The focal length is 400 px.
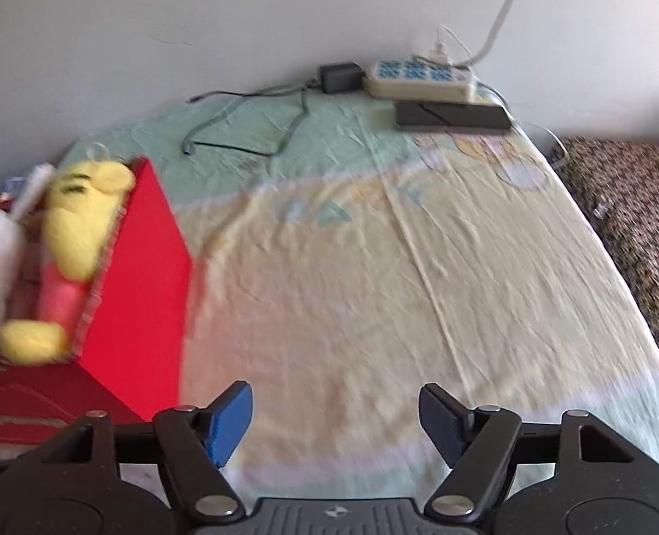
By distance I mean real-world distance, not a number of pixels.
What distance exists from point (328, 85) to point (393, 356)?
18.69 inches

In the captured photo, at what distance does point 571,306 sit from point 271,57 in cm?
59.2

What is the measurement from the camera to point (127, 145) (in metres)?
0.604

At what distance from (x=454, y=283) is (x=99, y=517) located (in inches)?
13.07

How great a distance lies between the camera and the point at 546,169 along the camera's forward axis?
0.446 meters

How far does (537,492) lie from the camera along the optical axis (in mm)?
54

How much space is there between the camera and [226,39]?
592 mm

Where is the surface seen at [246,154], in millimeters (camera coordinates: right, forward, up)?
(-110, 520, 150)

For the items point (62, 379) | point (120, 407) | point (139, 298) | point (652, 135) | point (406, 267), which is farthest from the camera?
point (652, 135)

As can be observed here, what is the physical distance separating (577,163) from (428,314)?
56.7cm

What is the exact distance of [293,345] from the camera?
12.59 inches

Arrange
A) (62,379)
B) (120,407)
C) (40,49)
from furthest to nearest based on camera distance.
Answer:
(40,49)
(120,407)
(62,379)

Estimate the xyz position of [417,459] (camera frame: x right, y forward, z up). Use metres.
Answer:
(0.059, 0.247, -0.129)

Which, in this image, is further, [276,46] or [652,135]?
[652,135]

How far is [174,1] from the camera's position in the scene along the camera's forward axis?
52.7 cm

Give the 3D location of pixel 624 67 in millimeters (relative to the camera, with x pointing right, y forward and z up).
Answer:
(621, 617, 444)

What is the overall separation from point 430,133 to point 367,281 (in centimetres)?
26.9

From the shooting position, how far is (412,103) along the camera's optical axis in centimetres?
56.1

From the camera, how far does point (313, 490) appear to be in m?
0.240

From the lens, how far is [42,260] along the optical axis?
23.9cm

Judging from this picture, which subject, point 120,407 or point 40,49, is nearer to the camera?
point 120,407

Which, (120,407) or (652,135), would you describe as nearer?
(120,407)

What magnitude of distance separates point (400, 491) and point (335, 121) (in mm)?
479
